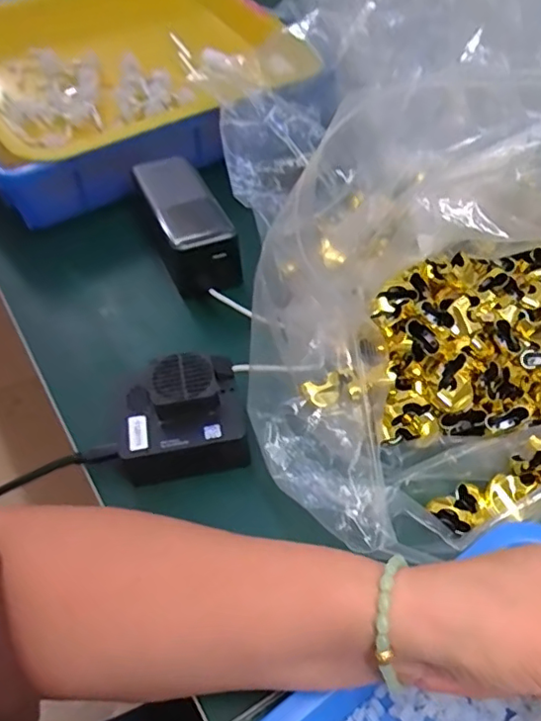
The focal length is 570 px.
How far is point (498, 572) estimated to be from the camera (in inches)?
8.55

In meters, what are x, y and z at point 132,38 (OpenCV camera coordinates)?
(-0.158, -0.373, 0.753)

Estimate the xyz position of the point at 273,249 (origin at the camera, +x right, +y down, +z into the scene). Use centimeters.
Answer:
(0.3, -5.8, 32.5)

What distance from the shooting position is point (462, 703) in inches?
10.28

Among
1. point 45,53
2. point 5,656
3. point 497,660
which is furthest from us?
point 45,53

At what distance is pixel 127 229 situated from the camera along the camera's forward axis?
0.56 meters

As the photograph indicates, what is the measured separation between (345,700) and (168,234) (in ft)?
1.15

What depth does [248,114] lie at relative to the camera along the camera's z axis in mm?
538

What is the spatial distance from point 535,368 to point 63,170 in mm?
418

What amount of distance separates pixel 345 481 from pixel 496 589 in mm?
120

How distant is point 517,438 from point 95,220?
42.6 centimetres

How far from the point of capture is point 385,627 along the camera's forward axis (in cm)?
21.5

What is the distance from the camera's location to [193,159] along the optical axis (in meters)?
0.61

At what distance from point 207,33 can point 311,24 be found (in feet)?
1.20

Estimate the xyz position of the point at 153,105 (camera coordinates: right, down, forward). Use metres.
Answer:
(-0.105, -0.234, 0.588)

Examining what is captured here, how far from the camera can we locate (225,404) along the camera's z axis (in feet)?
1.22

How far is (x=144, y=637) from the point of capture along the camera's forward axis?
24.5 centimetres

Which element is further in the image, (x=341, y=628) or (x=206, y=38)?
(x=206, y=38)

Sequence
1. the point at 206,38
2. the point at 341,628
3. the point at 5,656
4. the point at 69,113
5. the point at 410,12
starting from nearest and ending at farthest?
the point at 341,628 → the point at 5,656 → the point at 410,12 → the point at 69,113 → the point at 206,38

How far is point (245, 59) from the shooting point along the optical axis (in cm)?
53.6

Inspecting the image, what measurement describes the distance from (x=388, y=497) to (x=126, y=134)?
40.9 centimetres

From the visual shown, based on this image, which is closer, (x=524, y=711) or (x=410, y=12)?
(x=524, y=711)

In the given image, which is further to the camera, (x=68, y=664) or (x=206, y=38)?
(x=206, y=38)
